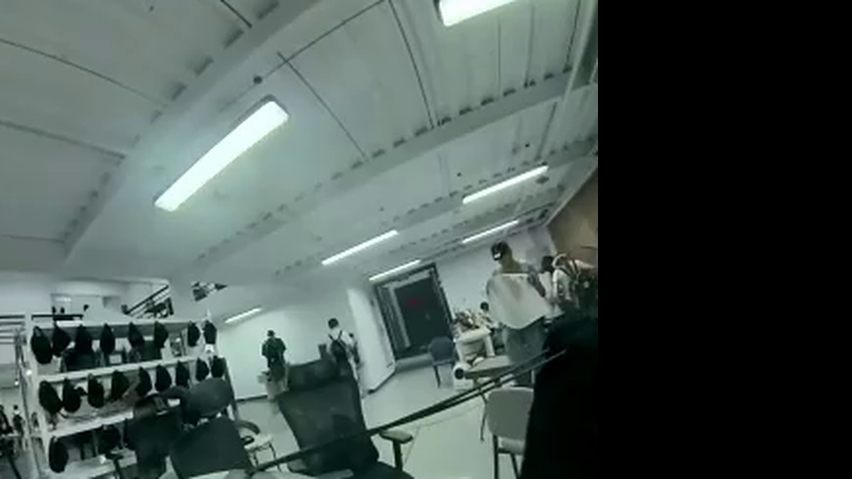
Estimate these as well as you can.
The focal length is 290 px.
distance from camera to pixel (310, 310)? Around 4.83 m.
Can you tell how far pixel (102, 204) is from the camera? Around 2.13 m.
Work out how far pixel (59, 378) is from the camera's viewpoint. Around 1.51 m.
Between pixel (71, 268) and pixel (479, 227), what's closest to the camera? Pixel (71, 268).
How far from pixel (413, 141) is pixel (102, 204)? Around 2.88 m.
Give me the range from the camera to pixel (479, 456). Around 1.80 m.
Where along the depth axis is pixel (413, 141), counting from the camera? Around 2.99 m.
